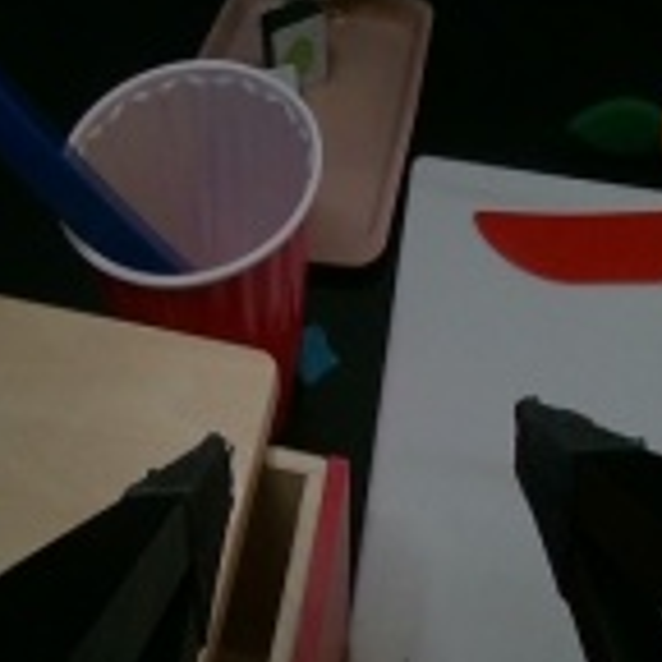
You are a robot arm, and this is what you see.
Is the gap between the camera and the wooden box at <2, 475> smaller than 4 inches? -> Nope.
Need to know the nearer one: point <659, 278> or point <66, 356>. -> point <66, 356>
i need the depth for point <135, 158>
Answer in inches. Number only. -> 11
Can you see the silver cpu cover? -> Nope.
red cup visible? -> Yep.
